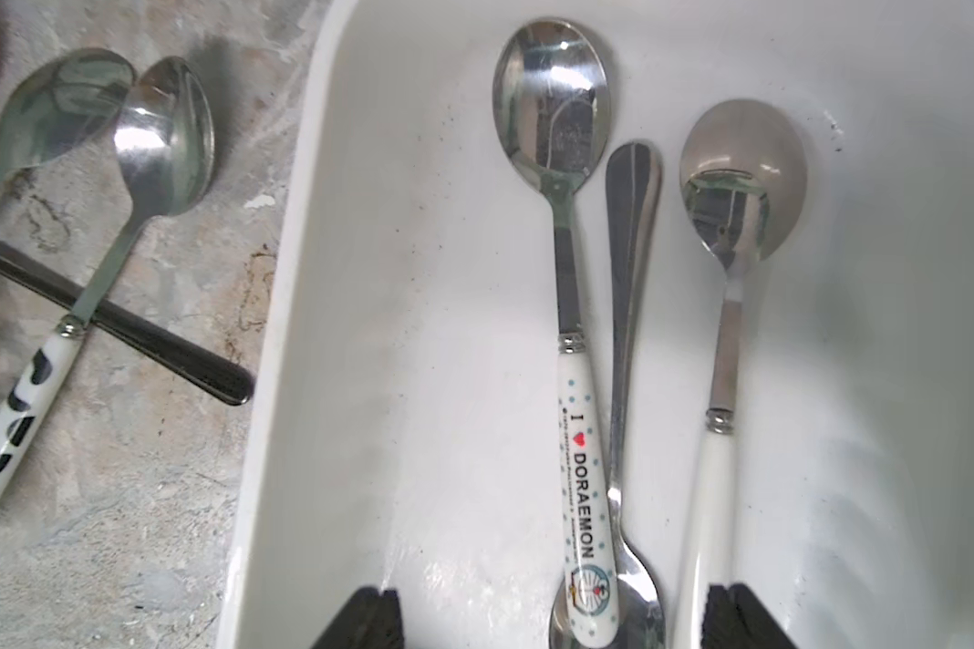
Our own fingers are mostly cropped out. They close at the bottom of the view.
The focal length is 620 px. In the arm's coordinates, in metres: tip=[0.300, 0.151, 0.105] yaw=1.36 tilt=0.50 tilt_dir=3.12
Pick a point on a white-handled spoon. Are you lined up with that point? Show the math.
White-handled spoon: at (723, 393)
Spot straight below the gripper: (570, 451)
Gap right in the picture ≈ 0.047 m
Gap up in the picture ≈ 0.018 m
Picture right, in the arm's axes = (cos(yaw), sin(yaw)) = (cos(1.36), sin(1.36)) = (0.209, 0.978)
Picture up, in the arm's axes = (-sin(yaw), cos(yaw)) = (-0.978, 0.209)
Move = gap right * picture right + gap up * picture up = 0.047 * (0.209, 0.978) + 0.018 * (-0.978, 0.209) = (-0.008, 0.050) m
Goal = tip + move = (0.300, 0.151) + (-0.008, 0.050) = (0.292, 0.201) m
Distance to move = sqrt((-0.008)^2 + 0.050^2) = 0.051 m
Lined up (within 0.02 m)? 0.051 >= 0.02, so no
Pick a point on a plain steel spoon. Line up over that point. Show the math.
Plain steel spoon: at (630, 297)
Spot straight below the gripper: (570, 451)
Gap right in the picture ≈ 0.019 m
Gap up in the picture ≈ 0.046 m
Picture right, in the arm's axes = (cos(yaw), sin(yaw)) = (cos(1.36), sin(1.36)) = (0.209, 0.978)
Picture up, in the arm's axes = (-sin(yaw), cos(yaw)) = (-0.978, 0.209)
Move = gap right * picture right + gap up * picture up = 0.019 * (0.209, 0.978) + 0.046 * (-0.978, 0.209) = (-0.041, 0.028) m
Goal = tip + move = (0.300, 0.151) + (-0.041, 0.028) = (0.259, 0.179) m
Distance to move = sqrt((-0.041)^2 + 0.028^2) = 0.050 m
Lined up before the move (within 0.02 m)? 0.050 >= 0.02, so no
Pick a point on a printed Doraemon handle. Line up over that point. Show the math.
Printed Doraemon handle: at (575, 411)
Spot straight below the gripper: (570, 451)
Gap right in the picture ≈ 0.002 m
Gap up in the picture ≈ 0.012 m
Picture right, in the arm's axes = (cos(yaw), sin(yaw)) = (cos(1.36), sin(1.36)) = (0.209, 0.978)
Picture up, in the arm's axes = (-sin(yaw), cos(yaw)) = (-0.978, 0.209)
Move = gap right * picture right + gap up * picture up = 0.002 * (0.209, 0.978) + 0.012 * (-0.978, 0.209) = (-0.011, 0.004) m
Goal = tip + move = (0.300, 0.151) + (-0.011, 0.004) = (0.289, 0.155) m
Distance to move = sqrt((-0.011)^2 + 0.004^2) = 0.012 m
Lined up before the move (within 0.02 m)? 0.012 < 0.02, so yes
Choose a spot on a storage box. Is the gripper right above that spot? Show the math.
Storage box: at (370, 297)
Spot straight below the gripper: (570, 451)
Gap right in the picture ≈ -0.063 m
Gap up in the picture ≈ 0.045 m
Picture right, in the arm's axes = (cos(yaw), sin(yaw)) = (cos(1.36), sin(1.36)) = (0.209, 0.978)
Picture up, in the arm's axes = (-sin(yaw), cos(yaw)) = (-0.978, 0.209)
Move = gap right * picture right + gap up * picture up = -0.063 * (0.209, 0.978) + 0.045 * (-0.978, 0.209) = (-0.057, -0.052) m
Goal = tip + move = (0.300, 0.151) + (-0.057, -0.052) = (0.243, 0.099) m
Distance to move = sqrt((-0.057)^2 + (-0.052)^2) = 0.077 m
Lined up (within 0.02 m)? 0.077 >= 0.02, so no
